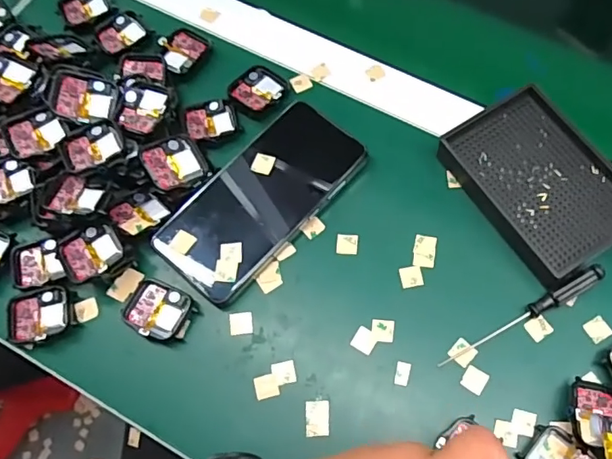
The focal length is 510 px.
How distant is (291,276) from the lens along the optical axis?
1.240 feet

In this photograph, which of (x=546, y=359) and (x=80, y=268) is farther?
(x=80, y=268)

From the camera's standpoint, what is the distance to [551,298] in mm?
326

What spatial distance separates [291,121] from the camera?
16.54 inches

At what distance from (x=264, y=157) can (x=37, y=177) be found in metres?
0.167

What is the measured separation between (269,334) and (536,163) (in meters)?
0.233

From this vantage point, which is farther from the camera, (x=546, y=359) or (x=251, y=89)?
(x=251, y=89)

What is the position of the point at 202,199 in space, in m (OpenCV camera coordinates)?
(-0.074, -0.020, 0.402)

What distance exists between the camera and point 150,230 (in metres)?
0.396

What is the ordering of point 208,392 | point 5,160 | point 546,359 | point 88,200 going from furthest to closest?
point 5,160
point 88,200
point 208,392
point 546,359

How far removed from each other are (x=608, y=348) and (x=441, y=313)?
11.6 cm

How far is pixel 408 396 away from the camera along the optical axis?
0.325m

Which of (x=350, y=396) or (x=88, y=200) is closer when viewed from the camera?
(x=350, y=396)

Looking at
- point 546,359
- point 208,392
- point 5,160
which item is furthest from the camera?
point 5,160

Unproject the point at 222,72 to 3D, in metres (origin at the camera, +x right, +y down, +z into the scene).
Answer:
(-0.065, -0.127, 0.456)

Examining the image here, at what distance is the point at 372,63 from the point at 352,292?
7.95 inches

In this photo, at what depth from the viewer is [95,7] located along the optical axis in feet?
1.666

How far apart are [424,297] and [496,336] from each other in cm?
5.7

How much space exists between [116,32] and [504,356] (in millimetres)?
420

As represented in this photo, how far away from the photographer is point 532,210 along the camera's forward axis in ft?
1.156

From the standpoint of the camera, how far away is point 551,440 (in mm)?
295

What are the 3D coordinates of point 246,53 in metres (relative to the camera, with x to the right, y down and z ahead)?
(-0.046, -0.145, 0.464)

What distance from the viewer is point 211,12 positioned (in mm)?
501
